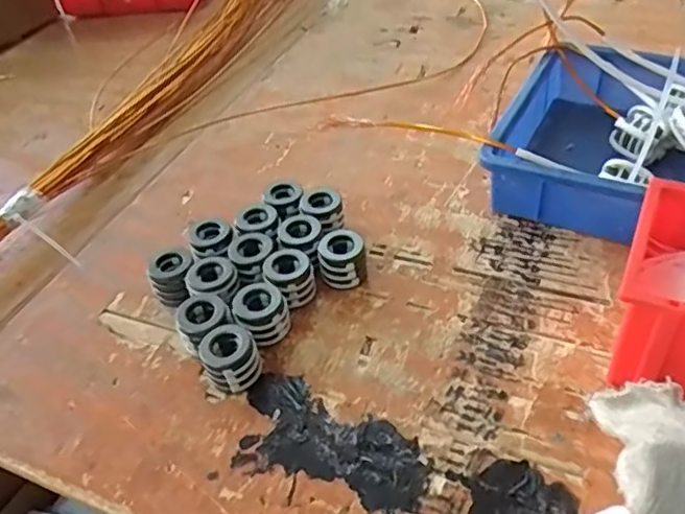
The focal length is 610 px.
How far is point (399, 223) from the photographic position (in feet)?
2.33

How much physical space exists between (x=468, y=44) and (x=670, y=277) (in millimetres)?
657

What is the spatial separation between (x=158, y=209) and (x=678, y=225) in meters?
0.59

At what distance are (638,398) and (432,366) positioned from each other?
179mm

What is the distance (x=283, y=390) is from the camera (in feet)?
1.80

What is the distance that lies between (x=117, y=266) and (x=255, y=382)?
0.25 metres

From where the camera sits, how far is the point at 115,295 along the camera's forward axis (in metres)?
0.66

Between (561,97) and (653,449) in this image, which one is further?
(561,97)

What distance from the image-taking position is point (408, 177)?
0.78m

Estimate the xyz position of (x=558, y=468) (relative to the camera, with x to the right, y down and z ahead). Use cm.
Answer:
(16.8, 16.5, 47.3)

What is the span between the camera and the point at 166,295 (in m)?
0.63

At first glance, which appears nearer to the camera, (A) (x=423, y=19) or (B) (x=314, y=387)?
(B) (x=314, y=387)

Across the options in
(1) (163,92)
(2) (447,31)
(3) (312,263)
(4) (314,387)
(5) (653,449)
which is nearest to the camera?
(5) (653,449)

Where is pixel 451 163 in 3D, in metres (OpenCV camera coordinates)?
(0.141, -0.120, 0.783)

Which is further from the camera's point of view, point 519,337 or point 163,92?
point 163,92

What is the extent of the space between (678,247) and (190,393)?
0.47 m

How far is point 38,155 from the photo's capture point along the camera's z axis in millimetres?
942

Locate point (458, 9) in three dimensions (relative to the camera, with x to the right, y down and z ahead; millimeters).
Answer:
(222, -470, 1157)

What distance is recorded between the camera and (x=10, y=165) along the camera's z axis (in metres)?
0.87

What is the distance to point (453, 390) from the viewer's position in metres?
0.53

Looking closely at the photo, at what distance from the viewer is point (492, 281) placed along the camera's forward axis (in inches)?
24.80

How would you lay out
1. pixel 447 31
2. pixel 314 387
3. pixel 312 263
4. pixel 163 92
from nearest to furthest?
1. pixel 314 387
2. pixel 312 263
3. pixel 163 92
4. pixel 447 31

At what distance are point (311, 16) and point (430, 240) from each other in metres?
0.72
